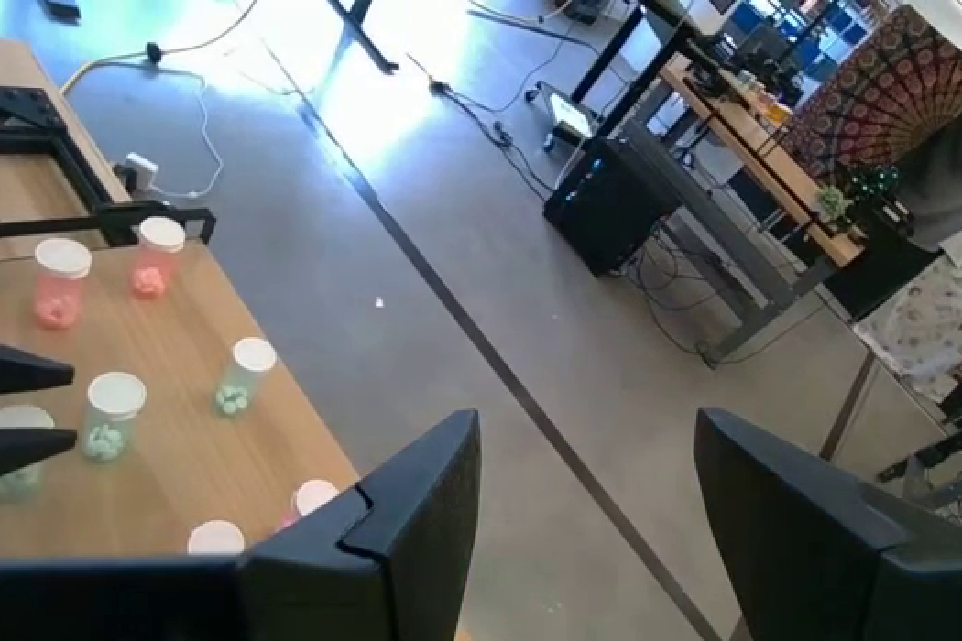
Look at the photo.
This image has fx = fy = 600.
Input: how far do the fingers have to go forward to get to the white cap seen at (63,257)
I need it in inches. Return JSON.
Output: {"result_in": 9.6}
